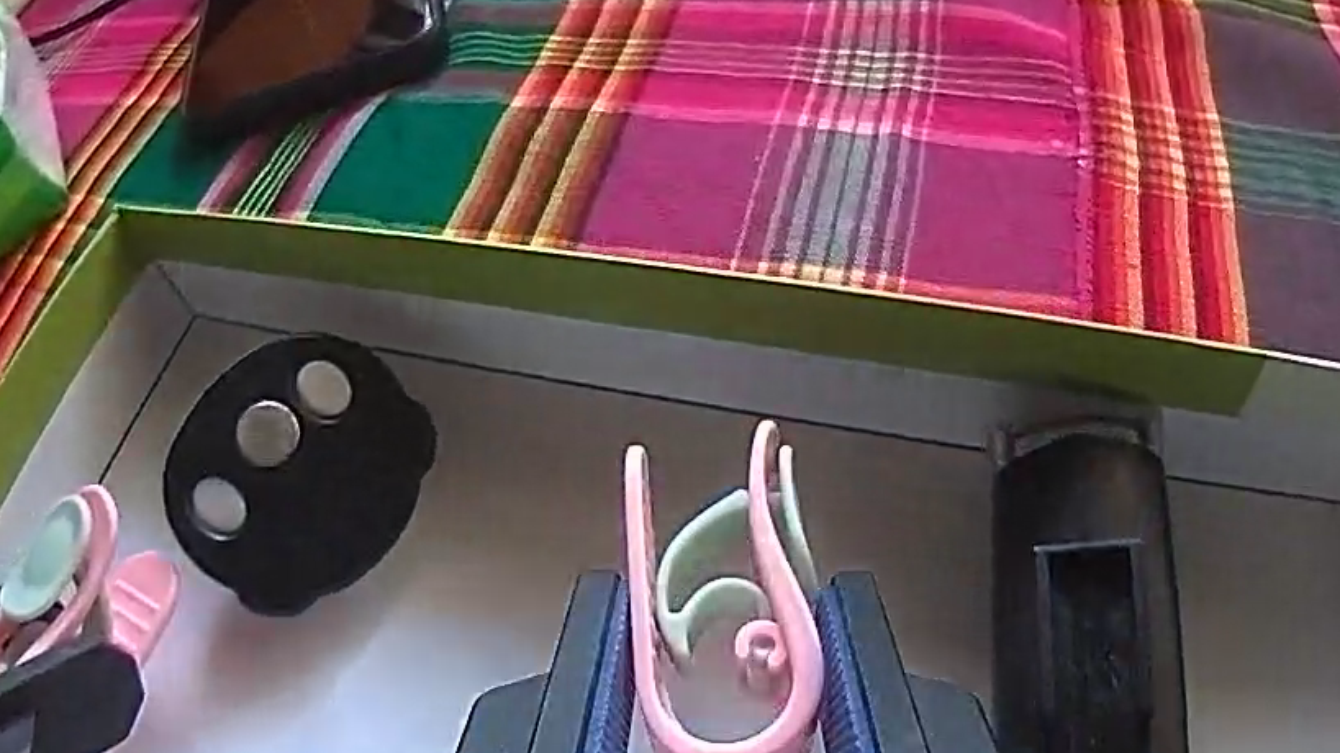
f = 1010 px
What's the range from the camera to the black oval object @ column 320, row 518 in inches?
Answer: 6.0 in
